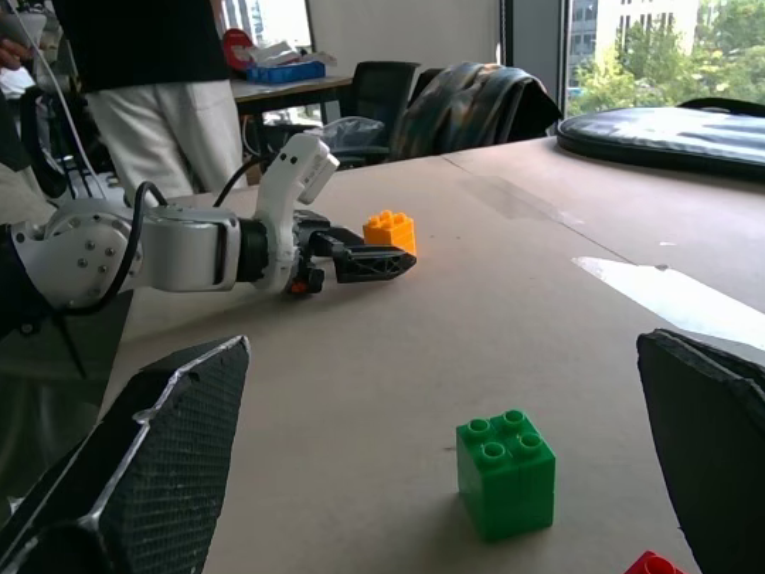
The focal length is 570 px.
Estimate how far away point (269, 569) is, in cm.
22.6
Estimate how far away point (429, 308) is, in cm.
40.4
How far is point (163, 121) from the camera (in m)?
1.176
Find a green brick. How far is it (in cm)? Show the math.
Pixel: (507, 465)
Edges: (493, 416), (521, 532)
Span in the image = √((521 − 493)² + (532 − 416)²) = 119 px
Actual span ≈ 4.7 cm
Depth = focal length × actual span / span in the image = 570 × 4.7 / 119 = 22.5 cm
